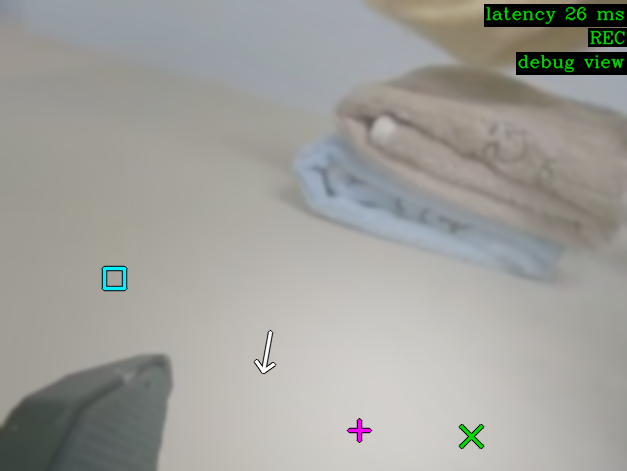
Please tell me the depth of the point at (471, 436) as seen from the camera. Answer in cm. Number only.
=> 22.9
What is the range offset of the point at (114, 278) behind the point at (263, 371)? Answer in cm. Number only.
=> 4.2
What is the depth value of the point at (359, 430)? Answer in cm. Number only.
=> 22.0
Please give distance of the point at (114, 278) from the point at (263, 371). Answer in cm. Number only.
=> 7.5
